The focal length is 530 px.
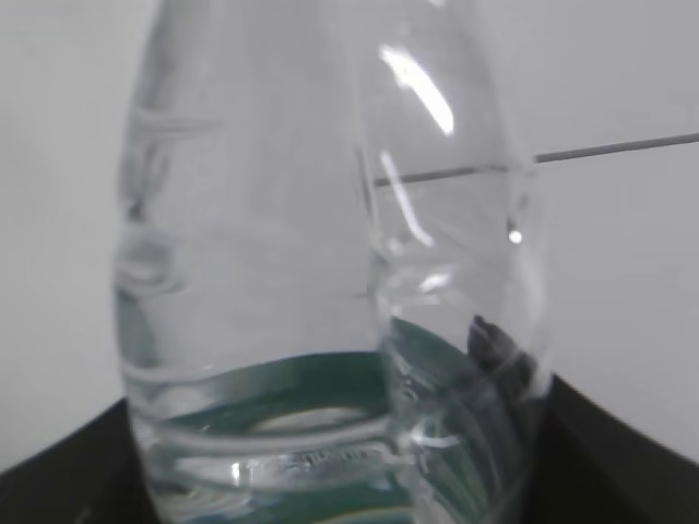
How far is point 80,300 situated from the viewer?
276 mm

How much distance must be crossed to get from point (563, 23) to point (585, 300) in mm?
152

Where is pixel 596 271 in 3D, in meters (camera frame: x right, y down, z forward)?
(0.133, 0.016, 0.294)

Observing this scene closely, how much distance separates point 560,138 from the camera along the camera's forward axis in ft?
0.978

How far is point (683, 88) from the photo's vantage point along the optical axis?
11.36 inches

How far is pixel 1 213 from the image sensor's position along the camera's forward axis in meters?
0.228

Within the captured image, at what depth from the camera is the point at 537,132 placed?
301 millimetres

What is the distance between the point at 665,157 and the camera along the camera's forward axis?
28.9cm

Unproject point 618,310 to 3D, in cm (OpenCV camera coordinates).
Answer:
(14.3, 3.7, 29.0)

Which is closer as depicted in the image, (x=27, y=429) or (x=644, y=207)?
(x=27, y=429)

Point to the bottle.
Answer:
(329,273)

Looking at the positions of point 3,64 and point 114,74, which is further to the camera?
point 114,74

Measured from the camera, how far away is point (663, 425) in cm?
28.2

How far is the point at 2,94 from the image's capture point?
0.243 m

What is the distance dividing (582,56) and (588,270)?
117 mm

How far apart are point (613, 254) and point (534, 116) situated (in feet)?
0.286
